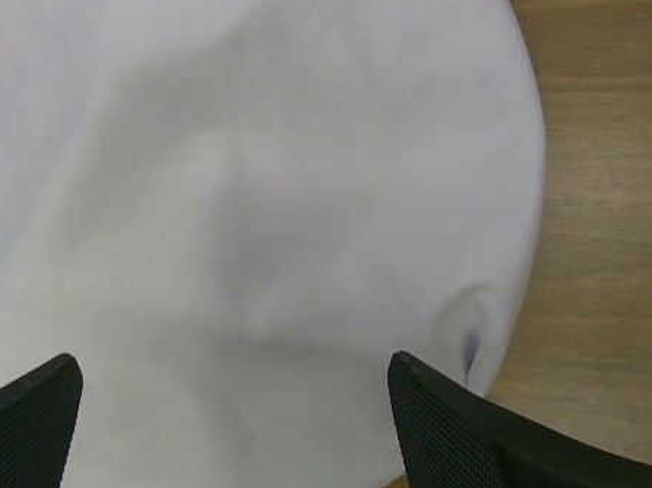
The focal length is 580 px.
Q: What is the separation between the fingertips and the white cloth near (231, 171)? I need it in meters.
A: 0.079 m.
